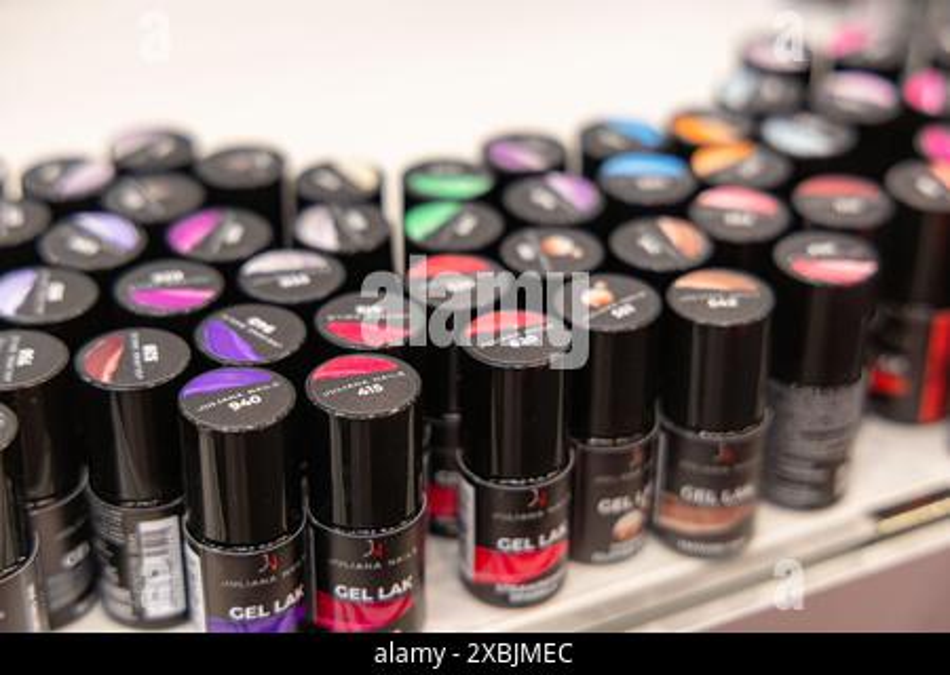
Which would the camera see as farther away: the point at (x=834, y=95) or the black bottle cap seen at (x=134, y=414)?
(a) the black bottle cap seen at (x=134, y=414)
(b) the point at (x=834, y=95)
b
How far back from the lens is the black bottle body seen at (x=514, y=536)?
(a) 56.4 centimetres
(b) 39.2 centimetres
a
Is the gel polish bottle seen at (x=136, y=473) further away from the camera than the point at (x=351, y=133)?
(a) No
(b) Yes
a
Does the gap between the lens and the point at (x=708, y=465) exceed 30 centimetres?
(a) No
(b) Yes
b
